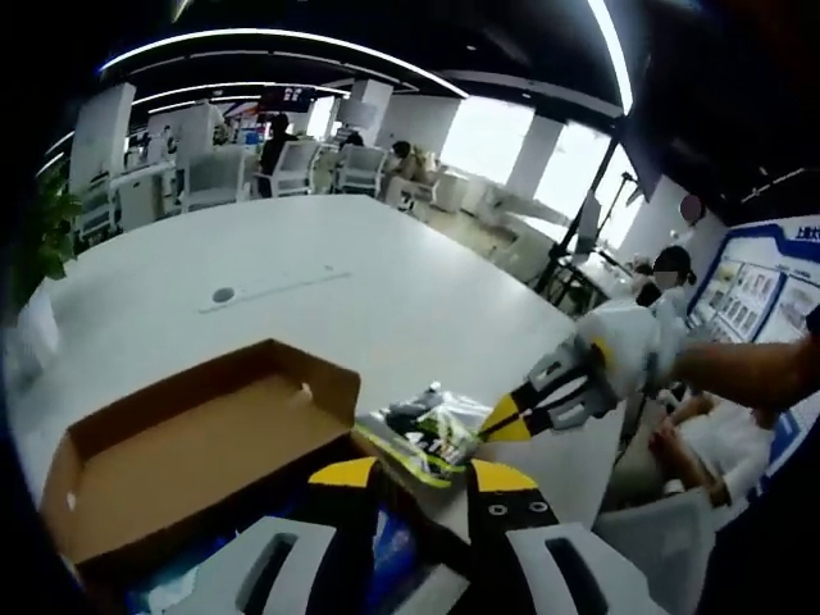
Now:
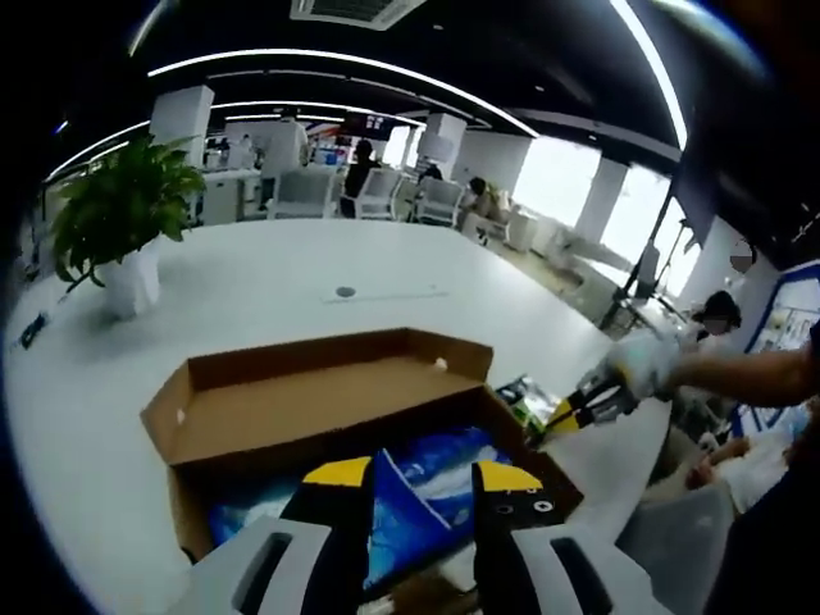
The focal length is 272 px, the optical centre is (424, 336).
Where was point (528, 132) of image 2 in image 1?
[458, 93]
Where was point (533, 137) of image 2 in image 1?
[463, 98]
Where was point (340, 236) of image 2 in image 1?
[240, 224]
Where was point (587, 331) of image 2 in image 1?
[526, 297]
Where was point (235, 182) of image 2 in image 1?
[150, 179]
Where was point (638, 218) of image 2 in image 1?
[574, 173]
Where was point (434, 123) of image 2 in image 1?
[359, 90]
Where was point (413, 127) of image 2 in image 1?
[337, 96]
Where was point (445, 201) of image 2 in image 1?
[367, 168]
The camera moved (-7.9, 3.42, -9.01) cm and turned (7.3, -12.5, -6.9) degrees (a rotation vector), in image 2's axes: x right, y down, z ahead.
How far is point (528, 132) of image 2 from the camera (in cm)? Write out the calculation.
Match in image 1: (458, 93)
Lens distortion: too large to triangulate
Depth by eye ≈ 371.3 cm
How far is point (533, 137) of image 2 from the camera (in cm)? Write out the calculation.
Match in image 1: (463, 98)
Lens distortion: too large to triangulate
Depth by eye ≈ 385.7 cm
